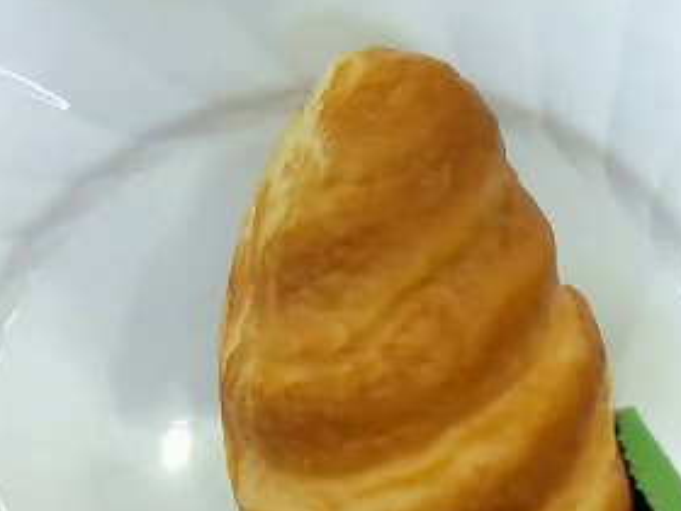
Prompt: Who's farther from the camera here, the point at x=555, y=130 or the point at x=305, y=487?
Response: the point at x=555, y=130

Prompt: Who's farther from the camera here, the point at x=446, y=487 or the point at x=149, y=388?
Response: the point at x=149, y=388

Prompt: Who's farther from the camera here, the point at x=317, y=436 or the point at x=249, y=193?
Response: the point at x=249, y=193

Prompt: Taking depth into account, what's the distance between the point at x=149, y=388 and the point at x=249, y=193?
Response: 0.041 metres

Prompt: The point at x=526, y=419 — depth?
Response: 0.102 metres

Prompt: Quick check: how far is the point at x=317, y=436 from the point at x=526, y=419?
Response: 0.025 metres

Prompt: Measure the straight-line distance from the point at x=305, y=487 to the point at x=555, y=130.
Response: 0.072 metres

